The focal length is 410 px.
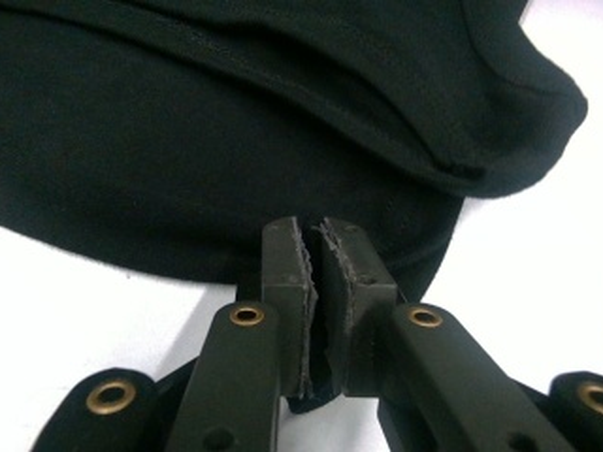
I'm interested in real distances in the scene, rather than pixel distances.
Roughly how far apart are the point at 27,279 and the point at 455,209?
11.8 cm

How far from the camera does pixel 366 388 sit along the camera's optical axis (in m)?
0.081

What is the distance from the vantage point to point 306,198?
0.108 m

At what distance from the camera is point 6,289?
106 millimetres

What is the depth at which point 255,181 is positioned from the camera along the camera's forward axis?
0.106 metres

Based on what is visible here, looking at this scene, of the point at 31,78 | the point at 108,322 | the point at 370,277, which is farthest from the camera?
the point at 31,78

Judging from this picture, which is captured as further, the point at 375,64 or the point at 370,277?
the point at 375,64

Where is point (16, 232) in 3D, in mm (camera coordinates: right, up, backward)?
(-82, -2, -112)

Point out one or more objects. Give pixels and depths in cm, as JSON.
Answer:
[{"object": "cloth", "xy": [157, 142], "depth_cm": 10.4}]

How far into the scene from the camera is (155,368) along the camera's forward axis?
0.339ft

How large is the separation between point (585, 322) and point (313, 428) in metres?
0.086

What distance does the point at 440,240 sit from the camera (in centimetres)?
10.7

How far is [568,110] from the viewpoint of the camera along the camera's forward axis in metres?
0.108

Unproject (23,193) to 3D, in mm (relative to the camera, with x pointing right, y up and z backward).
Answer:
(-82, 10, -114)

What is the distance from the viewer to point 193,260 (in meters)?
0.096

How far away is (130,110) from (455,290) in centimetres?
11.0

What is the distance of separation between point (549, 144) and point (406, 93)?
0.037 metres

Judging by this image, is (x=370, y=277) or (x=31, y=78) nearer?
(x=370, y=277)
